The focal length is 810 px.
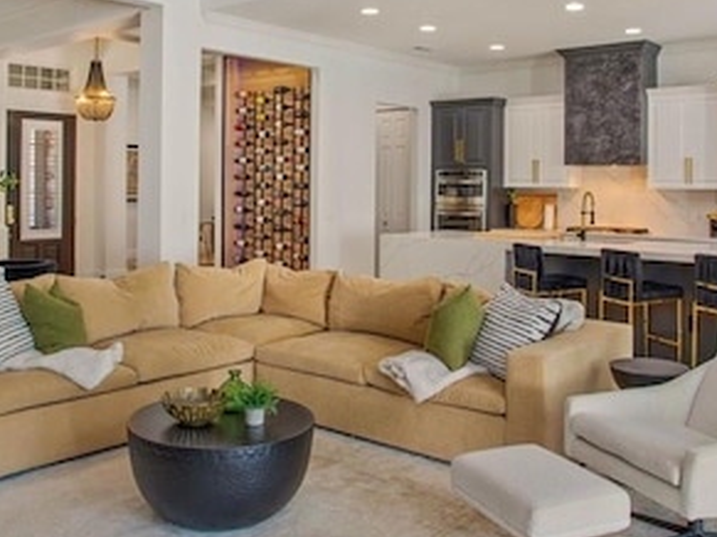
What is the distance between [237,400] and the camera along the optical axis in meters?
3.45

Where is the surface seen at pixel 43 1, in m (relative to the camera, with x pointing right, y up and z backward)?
(-2.90, 2.46, -7.27)

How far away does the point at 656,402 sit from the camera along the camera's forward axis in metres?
3.66

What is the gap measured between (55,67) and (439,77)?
473 cm

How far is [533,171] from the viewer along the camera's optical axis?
938 cm

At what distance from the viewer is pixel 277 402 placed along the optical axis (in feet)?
11.7

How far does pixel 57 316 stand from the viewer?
435 cm

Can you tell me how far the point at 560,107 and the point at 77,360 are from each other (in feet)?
21.7

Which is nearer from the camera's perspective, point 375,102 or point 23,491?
point 23,491

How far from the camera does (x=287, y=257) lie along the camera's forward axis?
8.98m

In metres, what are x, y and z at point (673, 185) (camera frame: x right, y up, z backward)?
(3.23, 0.86, -8.34)

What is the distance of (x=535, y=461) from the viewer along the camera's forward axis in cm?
305

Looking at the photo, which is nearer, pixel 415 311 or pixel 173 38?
pixel 415 311

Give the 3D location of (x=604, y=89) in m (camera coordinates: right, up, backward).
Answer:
(2.63, 1.92, -8.57)

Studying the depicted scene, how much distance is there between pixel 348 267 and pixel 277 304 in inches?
132

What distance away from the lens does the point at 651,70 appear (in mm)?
8573

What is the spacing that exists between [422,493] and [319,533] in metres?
0.61

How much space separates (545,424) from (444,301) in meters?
0.89

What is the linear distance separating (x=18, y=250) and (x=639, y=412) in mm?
8122

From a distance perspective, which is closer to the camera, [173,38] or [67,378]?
[67,378]

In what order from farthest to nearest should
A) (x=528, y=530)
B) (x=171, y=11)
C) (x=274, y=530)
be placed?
(x=171, y=11)
(x=274, y=530)
(x=528, y=530)

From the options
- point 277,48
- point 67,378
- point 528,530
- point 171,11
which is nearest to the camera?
point 528,530

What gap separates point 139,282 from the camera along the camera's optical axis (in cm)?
514
